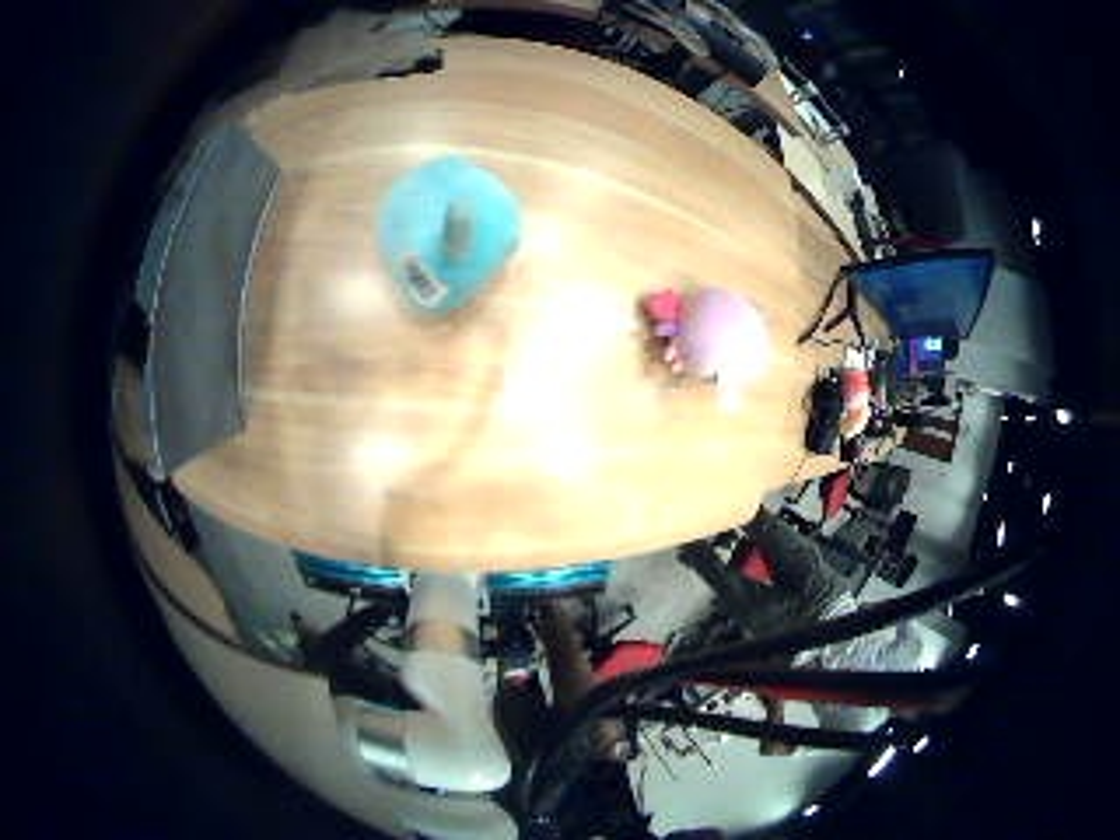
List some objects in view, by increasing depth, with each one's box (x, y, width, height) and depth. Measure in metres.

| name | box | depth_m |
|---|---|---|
| light blue plate | [378, 154, 144, 158] | 0.115 |
| pink plush toy | [644, 290, 38, 50] | 0.264 |
| red chair | [735, 546, 39, 38] | 0.962 |

